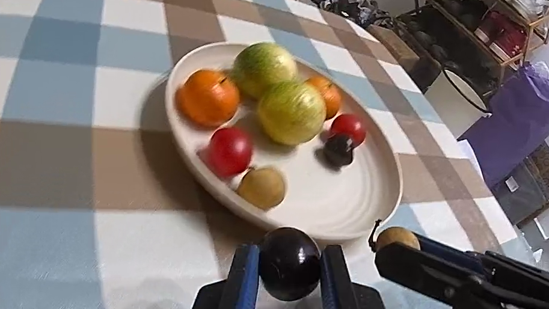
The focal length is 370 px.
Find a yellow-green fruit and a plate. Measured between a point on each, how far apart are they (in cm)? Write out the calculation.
Yellow-green fruit: pixel (291, 112), depth ≈ 26.2 cm
Plate: pixel (341, 204), depth ≈ 28.2 cm
Gap in the image plane ≈ 7.8 cm
Depth gap = 28.2 − 26.2 = 2.0 cm
Total distance = √(gap in the image plane² + depth gap²) = √(7.8² + 2.0²) = 8.1 cm
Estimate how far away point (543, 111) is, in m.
1.166
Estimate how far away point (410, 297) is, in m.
0.254
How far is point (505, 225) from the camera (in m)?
0.411
